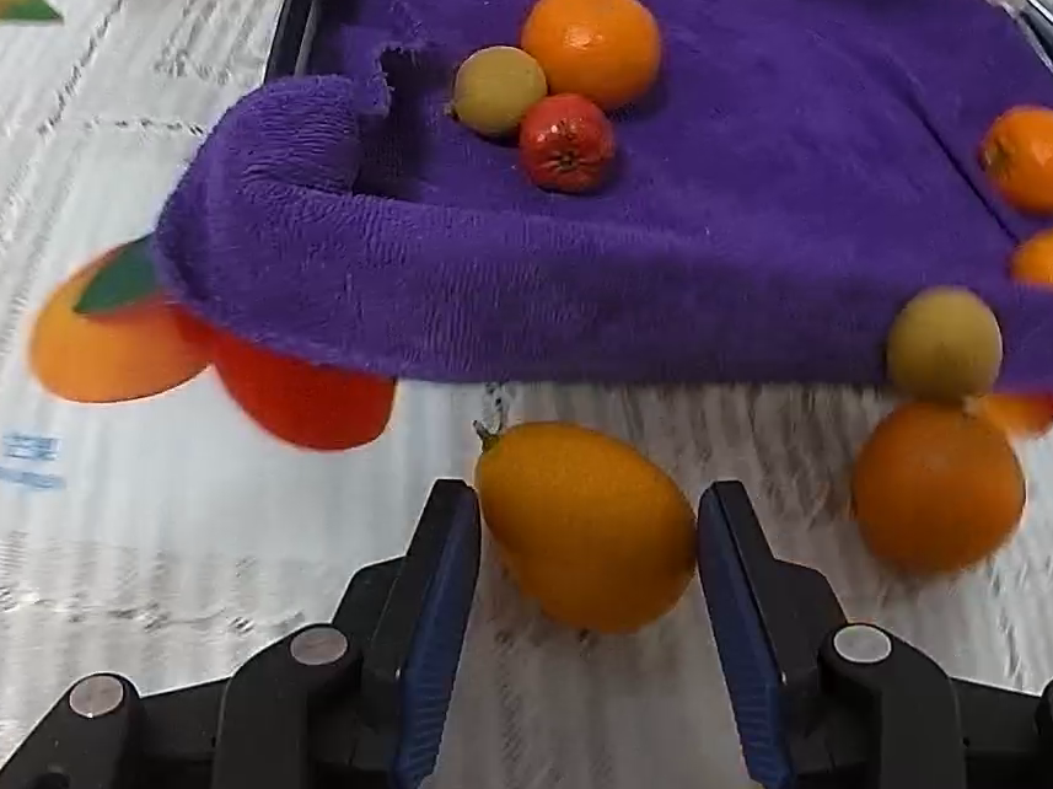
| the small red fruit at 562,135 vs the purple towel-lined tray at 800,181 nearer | the small red fruit |
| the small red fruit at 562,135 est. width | 2.3cm |
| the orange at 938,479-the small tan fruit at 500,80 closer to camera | the orange |
